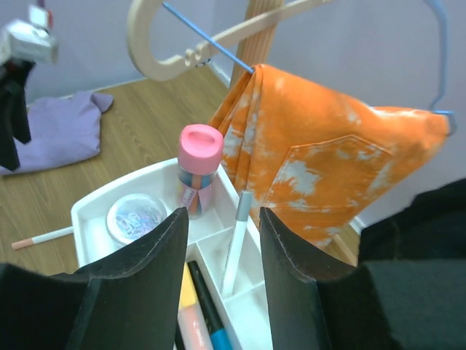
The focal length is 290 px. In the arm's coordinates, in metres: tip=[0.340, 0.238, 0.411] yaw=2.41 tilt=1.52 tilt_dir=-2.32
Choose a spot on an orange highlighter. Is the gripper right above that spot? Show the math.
Orange highlighter: pixel (193, 328)
Where the gripper would land: (196, 295)
Offset right in the image ≈ -0.001 m
Offset up in the image ≈ -0.028 m
Image right, in the arm's axes = (cos(yaw), sin(yaw)) = (cos(2.41), sin(2.41)) = (-0.744, 0.668)
Image up, in the arm's axes = (-sin(yaw), cos(yaw)) = (-0.668, -0.744)
Move = offset right × image right + offset up × image up = -0.001 × (-0.744, 0.668) + (-0.028) × (-0.668, -0.744) = (0.019, 0.020) m
Target = tip + move = (0.340, 0.238) + (0.019, 0.020) = (0.359, 0.258) m
Distance to move = √(0.019² + 0.020²) = 0.028 m
Lined up (within 0.02 m)? 0.028 ≥ 0.02, so no
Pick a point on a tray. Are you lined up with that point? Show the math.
Tray: pixel (243, 313)
Where the gripper would land: (196, 295)
Offset right in the image ≈ 0.047 m
Offset up in the image ≈ -0.012 m
Image right, in the arm's axes = (cos(yaw), sin(yaw)) = (cos(2.41), sin(2.41)) = (-0.744, 0.668)
Image up, in the arm's axes = (-sin(yaw), cos(yaw)) = (-0.668, -0.744)
Move = offset right × image right + offset up × image up = 0.047 × (-0.744, 0.668) + (-0.012) × (-0.668, -0.744) = (-0.027, 0.040) m
Target = tip + move = (0.340, 0.238) + (-0.027, 0.040) = (0.313, 0.278) m
Distance to move = √((-0.027)² + 0.040²) = 0.048 m
Lined up (within 0.02 m)? 0.048 ≥ 0.02, so no
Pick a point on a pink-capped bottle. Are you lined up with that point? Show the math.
Pink-capped bottle: pixel (201, 141)
Where the gripper would land: (196, 295)
Offset right in the image ≈ -0.012 m
Offset up in the image ≈ 0.110 m
Image right, in the arm's axes = (cos(yaw), sin(yaw)) = (cos(2.41), sin(2.41)) = (-0.744, 0.668)
Image up, in the arm's axes = (-sin(yaw), cos(yaw)) = (-0.668, -0.744)
Move = offset right × image right + offset up × image up = -0.012 × (-0.744, 0.668) + 0.110 × (-0.668, -0.744) = (-0.065, -0.090) m
Target = tip + move = (0.340, 0.238) + (-0.065, -0.090) = (0.275, 0.148) m
Distance to move = √((-0.065)² + (-0.090)²) = 0.111 m
Lined up (within 0.02 m)? 0.111 ≥ 0.02, so no
